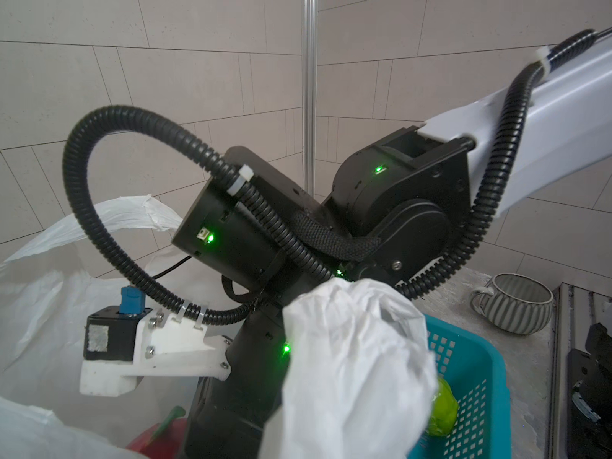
Q1. Camera-to-grey ribbed cup at (x=511, y=301) range? Use a full sentence.
A1. The grey ribbed cup at (x=511, y=301) lies at roughly 47.4 cm from the camera.

Q2. From the camera's point of view, is the spot at pixel (x=524, y=93) or the spot at pixel (x=553, y=26) farther away? Use a full sentence.
A2. From the camera's viewpoint, the farther of the spot at pixel (x=553, y=26) and the spot at pixel (x=524, y=93) is the spot at pixel (x=553, y=26).

Q3. The spot at pixel (x=262, y=256) or the spot at pixel (x=469, y=327), which one's closer? Use a full sentence.
A3. Of the spot at pixel (x=469, y=327) and the spot at pixel (x=262, y=256), the camera is closer to the spot at pixel (x=262, y=256).

